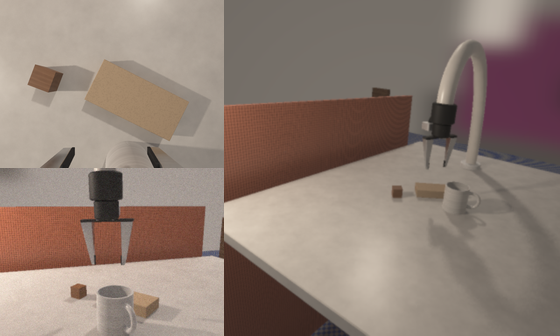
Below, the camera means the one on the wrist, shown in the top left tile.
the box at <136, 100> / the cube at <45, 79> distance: 13.5 centimetres
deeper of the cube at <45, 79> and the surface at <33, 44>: The surface at <33, 44>
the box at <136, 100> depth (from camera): 19.3 centimetres
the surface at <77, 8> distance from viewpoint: 21.6 centimetres
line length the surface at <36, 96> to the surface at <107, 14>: 18.1 centimetres
